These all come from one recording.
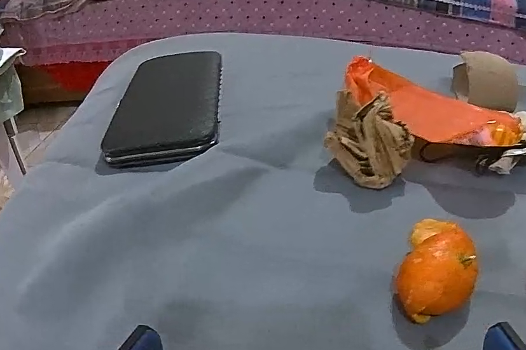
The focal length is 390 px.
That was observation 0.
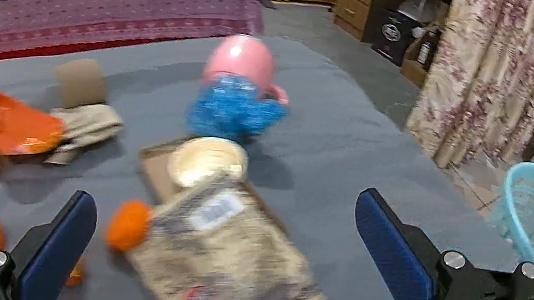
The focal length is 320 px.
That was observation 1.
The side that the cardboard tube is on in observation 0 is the right.
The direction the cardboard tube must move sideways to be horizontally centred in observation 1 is right.
